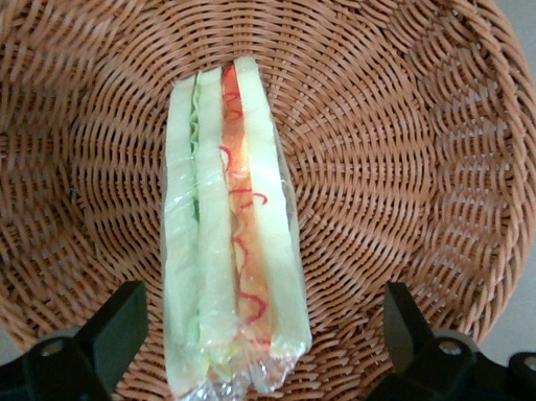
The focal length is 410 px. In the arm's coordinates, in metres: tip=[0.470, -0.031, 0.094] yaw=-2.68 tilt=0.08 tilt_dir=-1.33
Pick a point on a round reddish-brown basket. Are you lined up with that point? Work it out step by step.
Round reddish-brown basket: at (401, 92)
Where the gripper would land: (268, 290)
Error right in the image ≈ 0.075 m
Error up in the image ≈ 0.085 m
Image right, in the arm's axes = (cos(yaw), sin(yaw)) = (cos(-2.68), sin(-2.68)) = (-0.895, -0.445)
Image up, in the arm's axes = (-sin(yaw), cos(yaw)) = (0.445, -0.895)
Move = error right × image right + error up × image up = 0.075 × (-0.895, -0.445) + 0.085 × (0.445, -0.895) = (-0.029, -0.109) m
Goal = tip + move = (0.470, -0.031) + (-0.029, -0.109) = (0.441, -0.140) m
Length of the move = √((-0.029)² + (-0.109)²) = 0.113 m
Lined up (within 0.02 m)? 0.113 ≥ 0.02, so no
